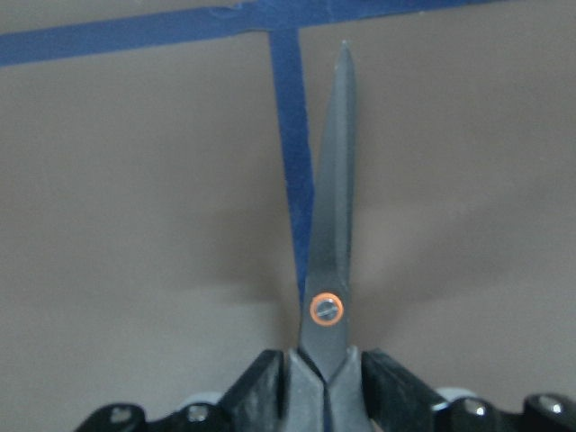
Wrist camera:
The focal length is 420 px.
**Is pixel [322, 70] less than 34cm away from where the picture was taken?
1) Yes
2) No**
1

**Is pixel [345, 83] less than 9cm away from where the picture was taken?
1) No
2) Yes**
1

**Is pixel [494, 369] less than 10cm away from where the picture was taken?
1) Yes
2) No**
2

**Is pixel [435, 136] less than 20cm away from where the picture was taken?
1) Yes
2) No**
1

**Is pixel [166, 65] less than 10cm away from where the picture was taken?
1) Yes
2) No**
2

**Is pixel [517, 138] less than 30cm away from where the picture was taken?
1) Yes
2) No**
1

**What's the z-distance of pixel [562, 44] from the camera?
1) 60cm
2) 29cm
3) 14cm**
3

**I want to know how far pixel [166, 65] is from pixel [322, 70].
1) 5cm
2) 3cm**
1

